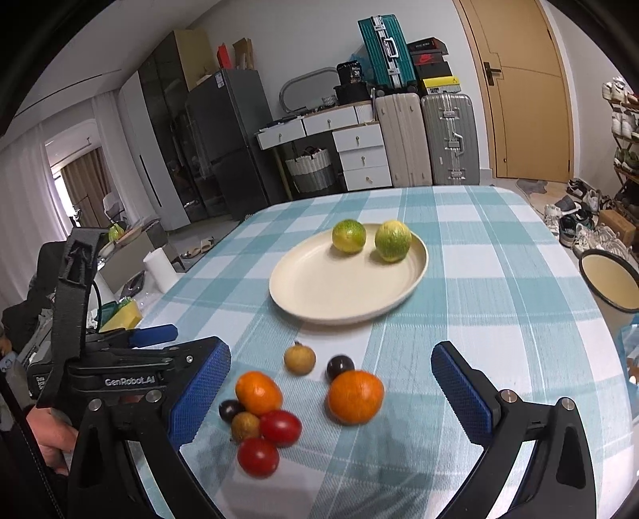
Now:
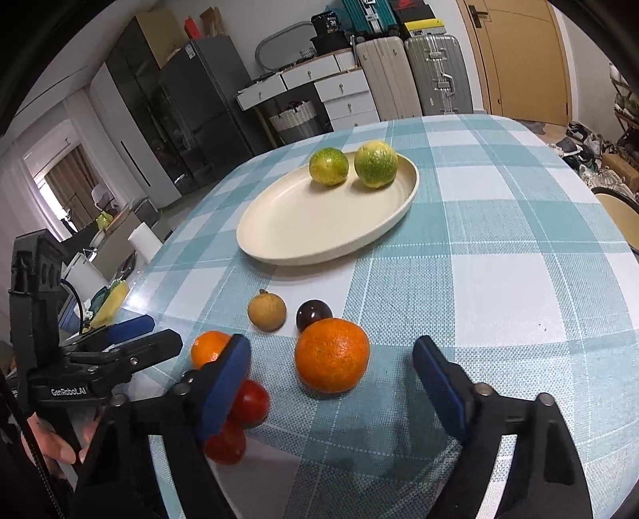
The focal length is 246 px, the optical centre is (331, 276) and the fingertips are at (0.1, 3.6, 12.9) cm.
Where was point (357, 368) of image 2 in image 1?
[376, 406]
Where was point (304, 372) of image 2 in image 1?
[336, 407]
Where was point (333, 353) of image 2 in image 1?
[361, 394]
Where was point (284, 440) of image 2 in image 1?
[312, 459]
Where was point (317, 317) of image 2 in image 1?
[345, 369]
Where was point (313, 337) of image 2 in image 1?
[345, 382]
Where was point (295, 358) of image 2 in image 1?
[327, 397]
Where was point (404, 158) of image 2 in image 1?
[416, 237]
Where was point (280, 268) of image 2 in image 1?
[307, 324]
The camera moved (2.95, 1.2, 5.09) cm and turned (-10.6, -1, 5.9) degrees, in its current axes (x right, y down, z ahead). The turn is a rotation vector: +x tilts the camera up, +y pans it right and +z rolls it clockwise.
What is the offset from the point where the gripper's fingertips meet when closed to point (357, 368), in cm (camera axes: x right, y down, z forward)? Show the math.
Same point in image 1: (376, 406)
Lens distortion: too large to triangulate
Depth ≈ 12.1 cm
Right of the camera ≈ 1.4 cm
Down from the camera ≈ 4.8 cm
Offset = (right, down, depth) − fingertips = (1.4, 4.8, 12.1) − (0.1, 3.6, 12.9) = (1.3, 1.2, -0.8) cm
Between the fingers? yes
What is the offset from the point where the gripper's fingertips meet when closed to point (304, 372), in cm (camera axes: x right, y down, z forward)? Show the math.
Same point in image 1: (336, 407)
Lens distortion: too large to triangulate
Depth ≈ 12.3 cm
Right of the camera ≈ -1.4 cm
Down from the camera ≈ 5.1 cm
Offset = (right, down, depth) − fingertips = (-1.4, 5.1, 12.3) − (0.1, 3.6, 12.9) = (-1.5, 1.5, -0.6) cm
Between the fingers? maybe
